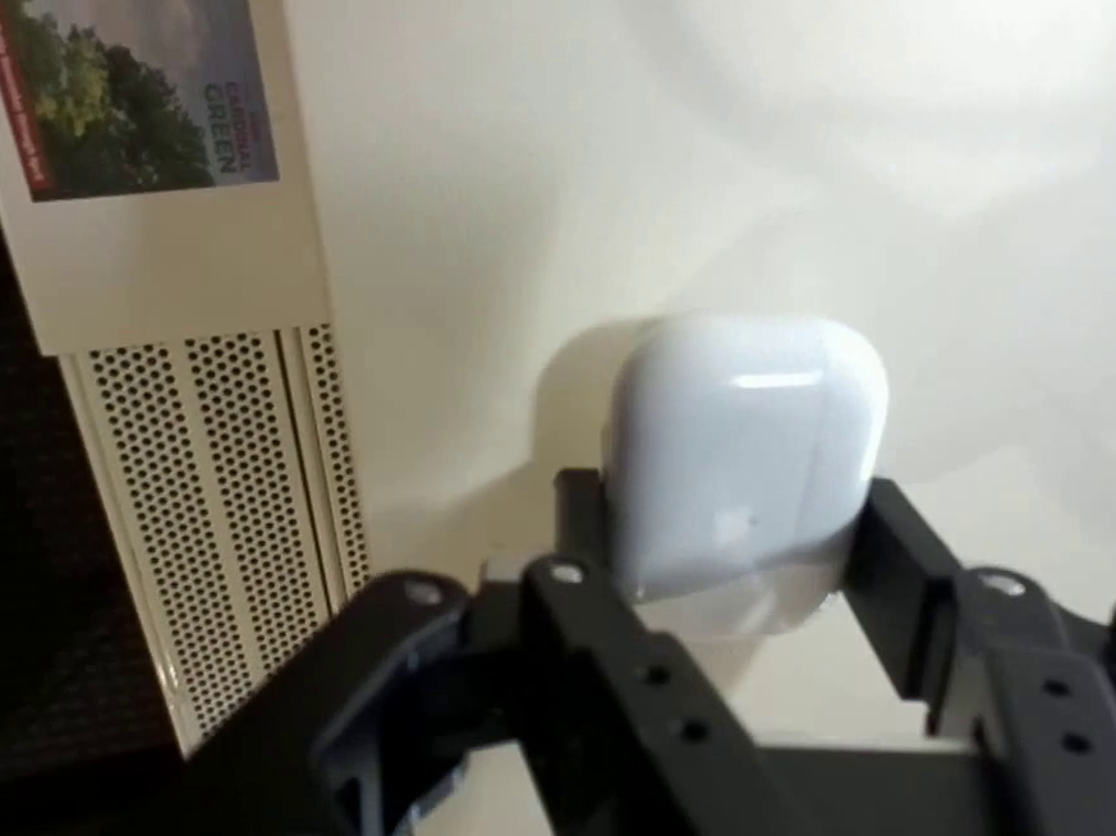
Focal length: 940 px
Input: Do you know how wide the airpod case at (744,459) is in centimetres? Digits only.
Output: 4.4
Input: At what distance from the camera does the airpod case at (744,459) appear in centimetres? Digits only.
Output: 14.8
